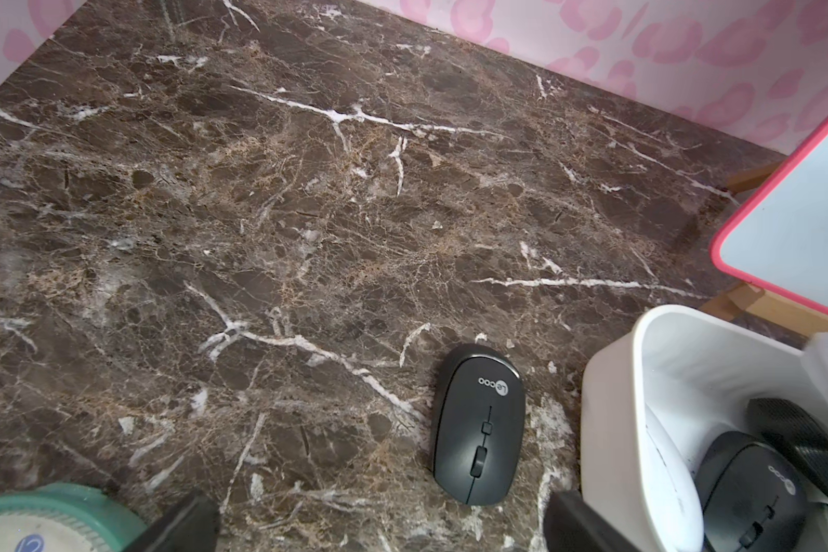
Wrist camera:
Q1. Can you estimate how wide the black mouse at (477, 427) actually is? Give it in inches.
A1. The black mouse at (477, 427): about 2.3 inches.

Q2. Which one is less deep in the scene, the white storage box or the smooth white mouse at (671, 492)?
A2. It's the smooth white mouse.

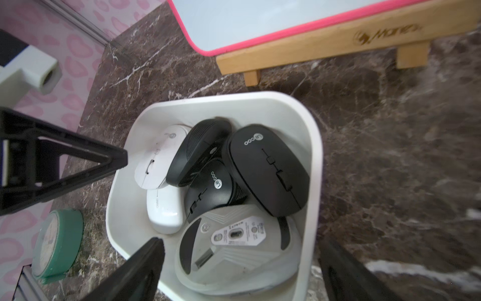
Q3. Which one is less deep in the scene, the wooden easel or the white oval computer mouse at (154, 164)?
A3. It's the wooden easel.

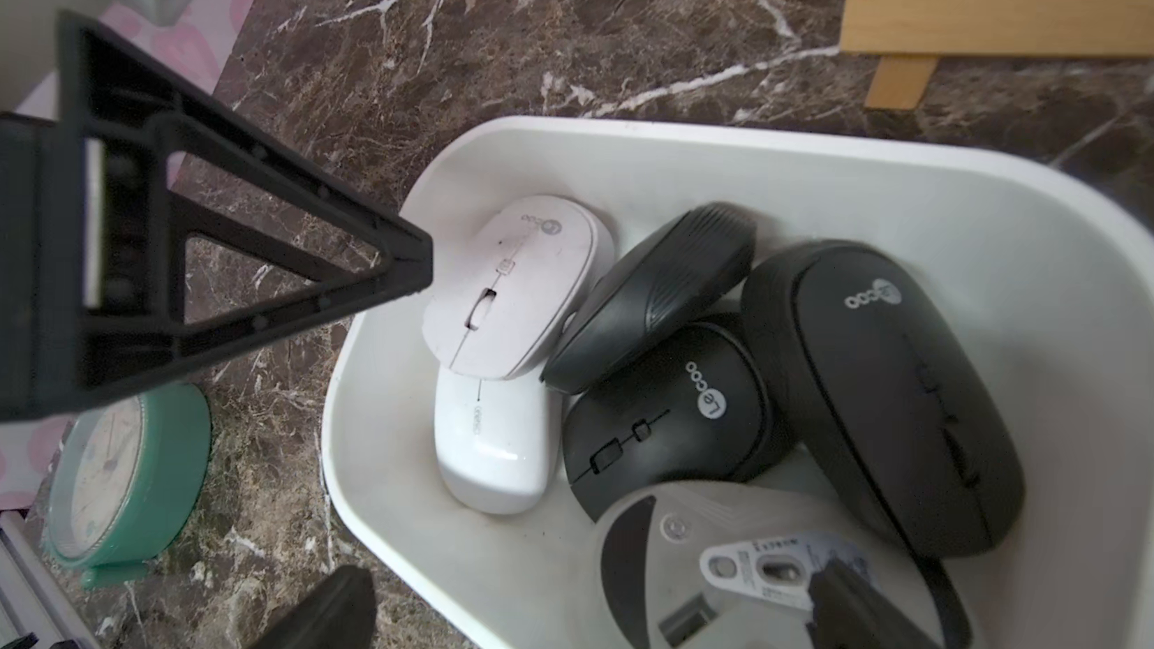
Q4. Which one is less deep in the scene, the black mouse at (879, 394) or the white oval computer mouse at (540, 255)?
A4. It's the black mouse.

